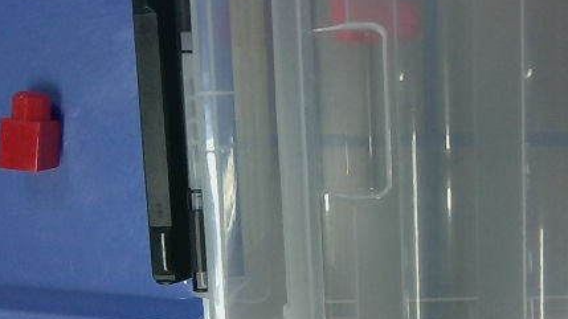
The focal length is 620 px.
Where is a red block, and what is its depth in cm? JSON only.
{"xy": [29, 134], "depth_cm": 45.2}
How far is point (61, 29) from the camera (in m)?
0.46
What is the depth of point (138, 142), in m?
0.47
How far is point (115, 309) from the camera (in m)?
0.47
